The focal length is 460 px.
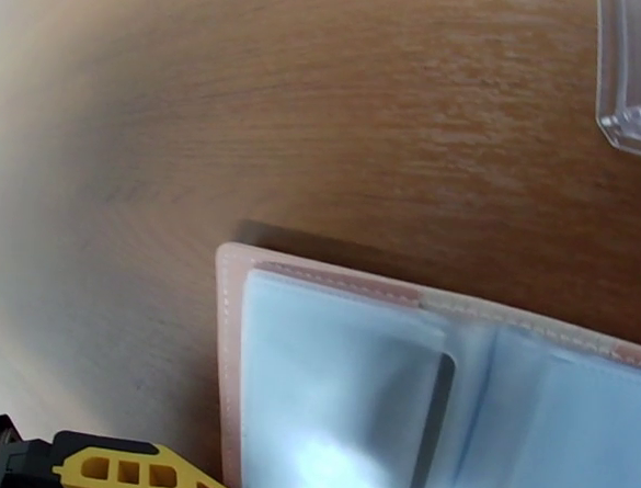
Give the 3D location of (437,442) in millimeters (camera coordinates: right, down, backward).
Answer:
(27, 44, -95)

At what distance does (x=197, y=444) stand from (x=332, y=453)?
71 mm

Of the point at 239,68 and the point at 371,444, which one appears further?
the point at 239,68

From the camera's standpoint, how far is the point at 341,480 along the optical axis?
4.32 inches

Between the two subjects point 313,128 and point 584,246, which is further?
point 313,128

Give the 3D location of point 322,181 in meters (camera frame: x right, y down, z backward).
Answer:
(0.001, -0.015, -0.114)

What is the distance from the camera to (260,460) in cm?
12.7

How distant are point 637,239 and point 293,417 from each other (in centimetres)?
9.5

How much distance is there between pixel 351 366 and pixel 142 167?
0.10 m

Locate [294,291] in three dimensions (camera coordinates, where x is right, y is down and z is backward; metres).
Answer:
(-0.007, 0.012, -0.114)

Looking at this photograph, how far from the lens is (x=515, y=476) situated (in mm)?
87

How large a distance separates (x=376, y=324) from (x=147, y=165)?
0.10m

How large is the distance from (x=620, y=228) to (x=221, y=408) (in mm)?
127

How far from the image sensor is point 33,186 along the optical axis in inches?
8.70

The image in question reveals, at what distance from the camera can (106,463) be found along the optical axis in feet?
0.41

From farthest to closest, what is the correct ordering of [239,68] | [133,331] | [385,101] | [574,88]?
[133,331]
[239,68]
[385,101]
[574,88]

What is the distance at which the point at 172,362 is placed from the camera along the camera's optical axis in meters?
0.16

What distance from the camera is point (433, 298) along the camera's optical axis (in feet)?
0.33

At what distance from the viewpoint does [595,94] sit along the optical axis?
0.07 metres

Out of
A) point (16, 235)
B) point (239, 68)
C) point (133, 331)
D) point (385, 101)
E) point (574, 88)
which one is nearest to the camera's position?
point (574, 88)

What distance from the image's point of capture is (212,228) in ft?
0.45

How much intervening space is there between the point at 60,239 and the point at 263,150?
0.14m

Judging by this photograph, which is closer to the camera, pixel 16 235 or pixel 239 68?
pixel 239 68
